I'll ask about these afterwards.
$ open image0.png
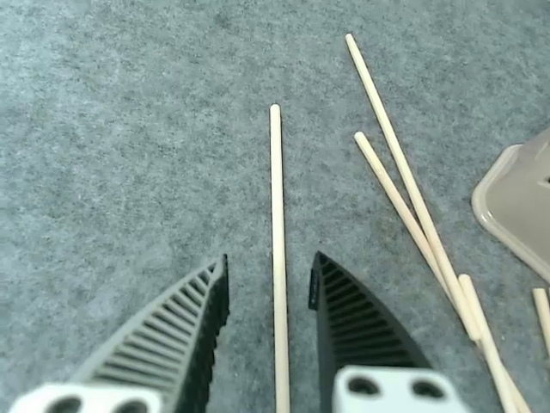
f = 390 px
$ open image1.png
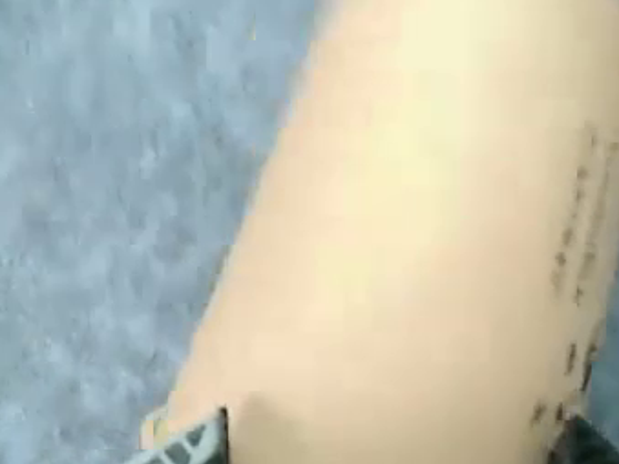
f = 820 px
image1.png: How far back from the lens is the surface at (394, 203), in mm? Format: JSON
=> {"estimate_mm": 130}
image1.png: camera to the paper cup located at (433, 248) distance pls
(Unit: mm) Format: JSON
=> {"estimate_mm": 127}
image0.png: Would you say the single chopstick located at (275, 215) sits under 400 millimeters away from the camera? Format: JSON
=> {"estimate": true}
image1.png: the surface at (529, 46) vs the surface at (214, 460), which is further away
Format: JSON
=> {"estimate": "surface at (529, 46)"}
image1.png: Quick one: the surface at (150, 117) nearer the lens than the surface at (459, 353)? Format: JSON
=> {"estimate": false}
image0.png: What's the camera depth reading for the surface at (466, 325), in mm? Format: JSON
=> {"estimate_mm": 194}
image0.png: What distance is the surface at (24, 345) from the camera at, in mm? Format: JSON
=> {"estimate_mm": 158}
